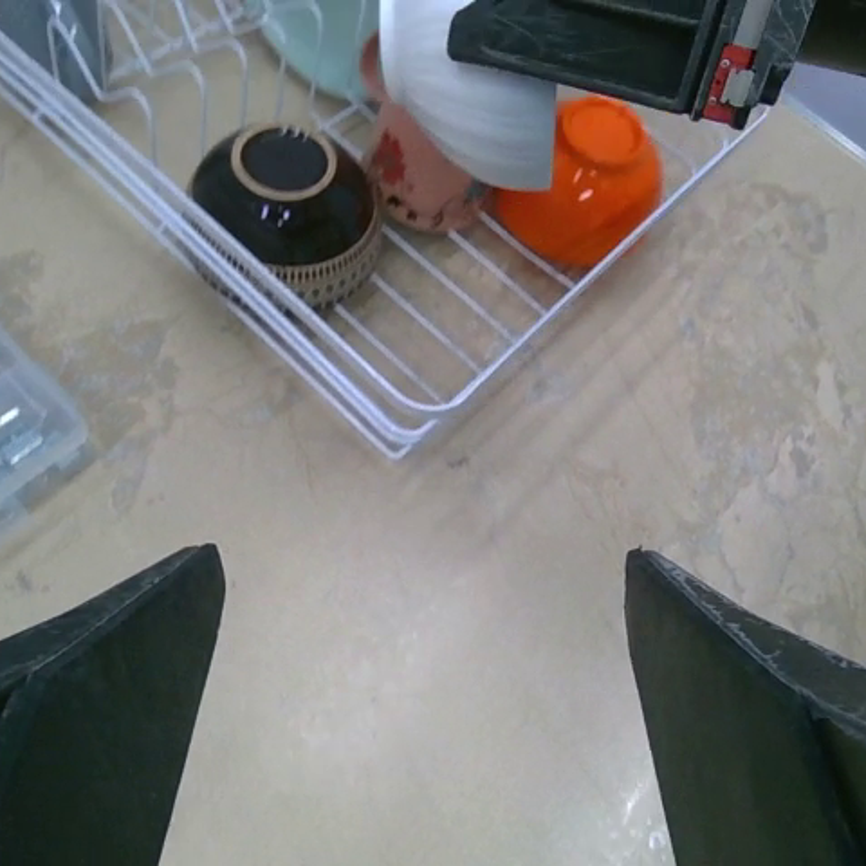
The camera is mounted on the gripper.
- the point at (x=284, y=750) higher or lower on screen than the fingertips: lower
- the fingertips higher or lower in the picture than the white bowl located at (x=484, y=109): lower
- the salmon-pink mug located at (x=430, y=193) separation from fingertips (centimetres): 34.2
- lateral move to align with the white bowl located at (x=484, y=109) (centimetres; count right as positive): +1.6
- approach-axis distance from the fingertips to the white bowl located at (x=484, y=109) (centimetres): 18.2
